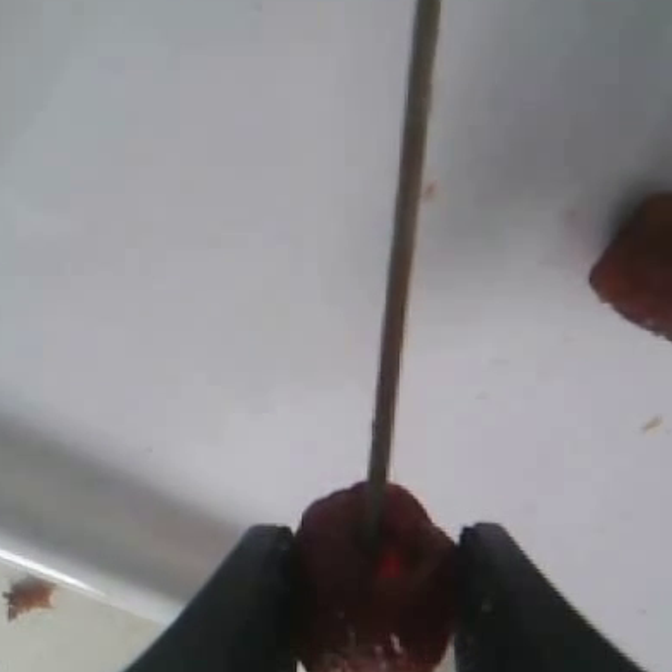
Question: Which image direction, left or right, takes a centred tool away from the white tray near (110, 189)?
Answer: right

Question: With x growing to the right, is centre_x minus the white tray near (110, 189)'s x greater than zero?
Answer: yes

